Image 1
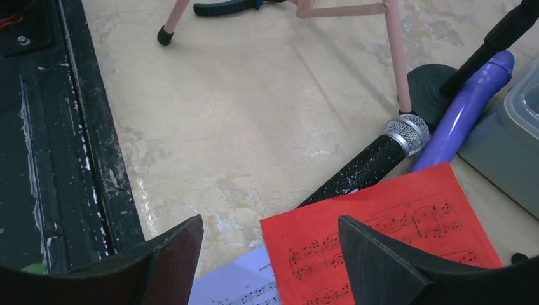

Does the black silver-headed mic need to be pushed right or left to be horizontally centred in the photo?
left
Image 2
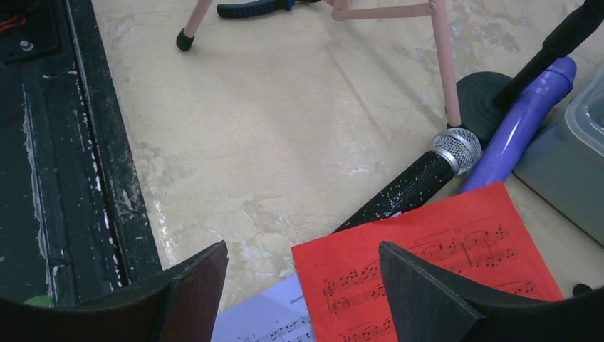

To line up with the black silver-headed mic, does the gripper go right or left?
right
